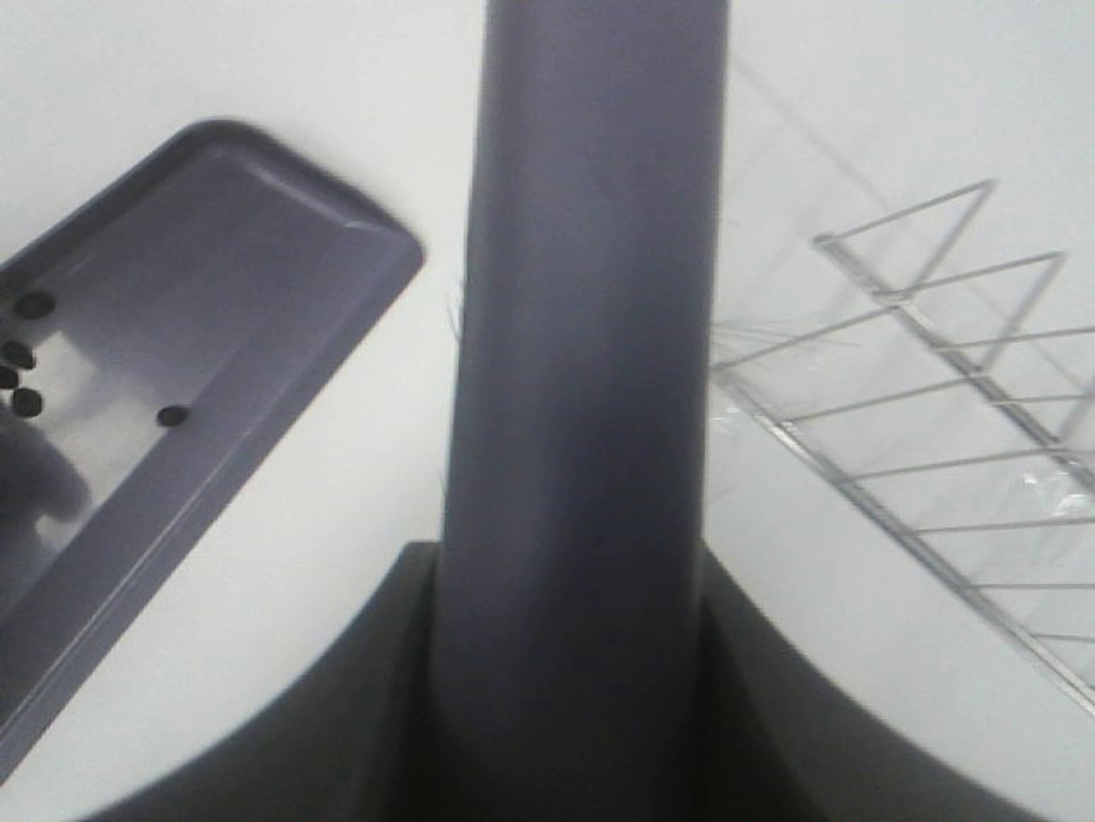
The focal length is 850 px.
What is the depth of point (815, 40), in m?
0.392
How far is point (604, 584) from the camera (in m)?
0.088
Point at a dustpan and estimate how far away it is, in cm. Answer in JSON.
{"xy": [190, 343], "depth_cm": 30.2}
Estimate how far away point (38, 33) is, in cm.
30.7
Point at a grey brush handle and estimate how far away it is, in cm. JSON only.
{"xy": [582, 379], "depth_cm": 9.0}
